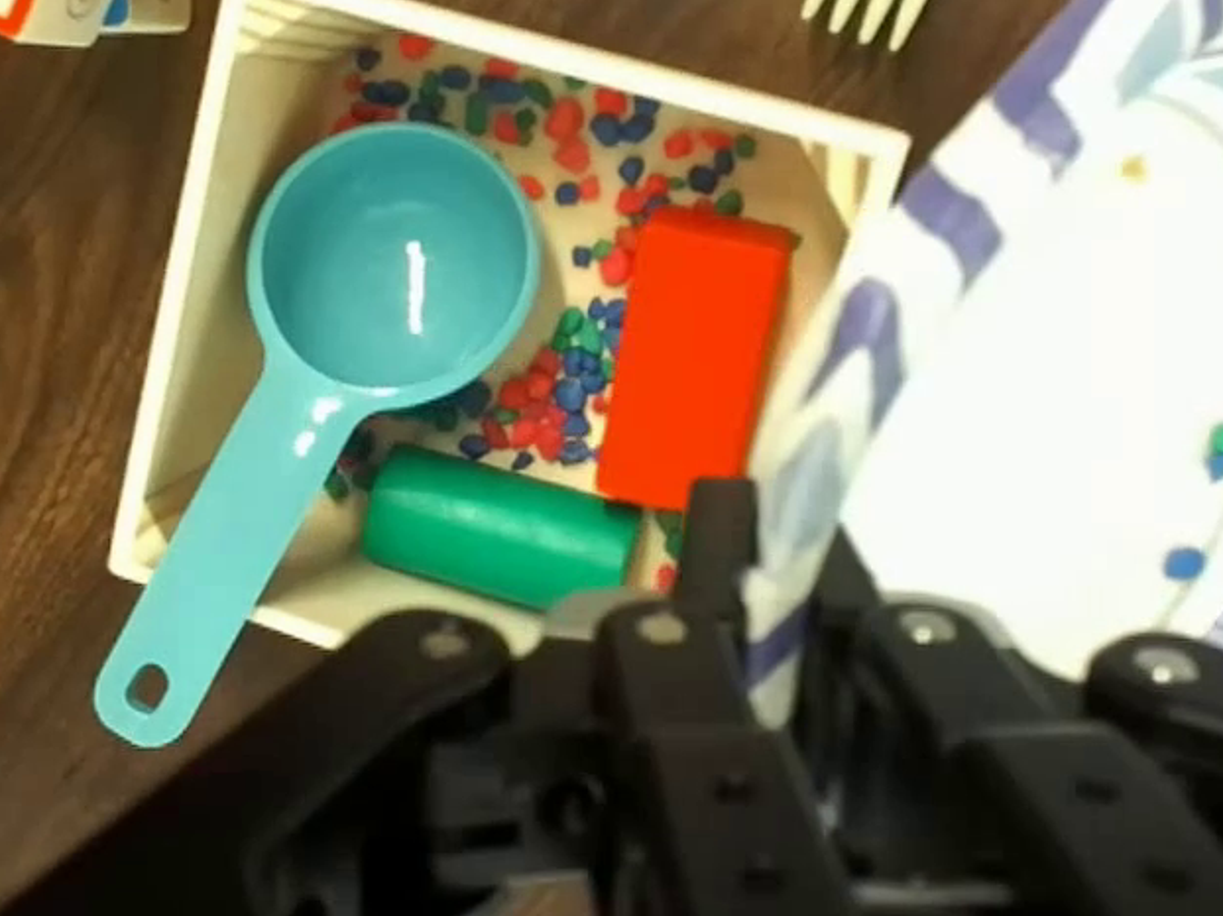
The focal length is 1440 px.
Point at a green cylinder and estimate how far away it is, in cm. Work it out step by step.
Position in the image: (474, 527)
Edges: (368, 499), (626, 569)
Apparent size = √((626 - 368)² + (569 - 499)²) = 267 px
Actual size ≈ 6.1 cm
Depth = focal length · actual size / apparent size = 1440 · 6.1 / 267 = 32.9 cm
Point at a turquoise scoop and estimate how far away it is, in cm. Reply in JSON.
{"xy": [396, 238], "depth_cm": 31.8}
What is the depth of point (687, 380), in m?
0.301
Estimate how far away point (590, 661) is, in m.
0.130
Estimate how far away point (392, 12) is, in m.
0.266
